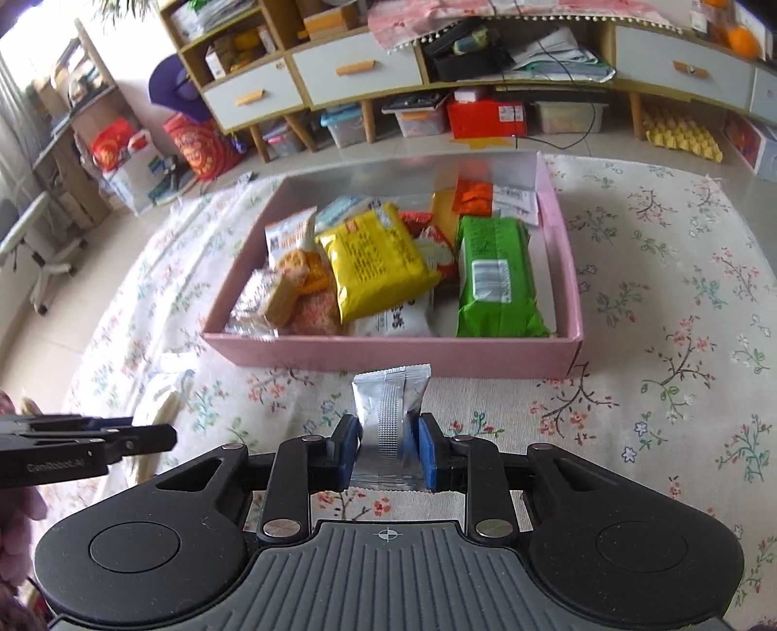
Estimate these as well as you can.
**Question:** Is the yellow packet at column 379, row 268 more than 3 in wide from edge to edge? Format: JSON
**Answer:** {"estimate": false}

**Question:** The green packet at column 498, row 299 is where the floral cloth at column 667, row 397 has to end up. Which way does it move, left or right? Format: JSON
**Answer:** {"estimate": "left"}

**Question:** Which direction on screen, down or up, brings the floral cloth at column 667, row 397 to the green packet at column 498, row 299? Format: JSON
**Answer:** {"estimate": "up"}

**Question:** Which 3D move takes the yellow packet at column 379, row 268 to the floral cloth at column 667, row 397, stated as camera left/right, up/down and forward/back distances? I need it in inches. Count left and up and forward as positive. Format: JSON
**Answer:** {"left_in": -7.0, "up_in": -3.0, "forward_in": -1.4}

**Question:** If you use the pink box at column 486, row 358 as a reference, is the floral cloth at column 667, row 397 on the left or the right in the photo? Format: JSON
**Answer:** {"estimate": "right"}

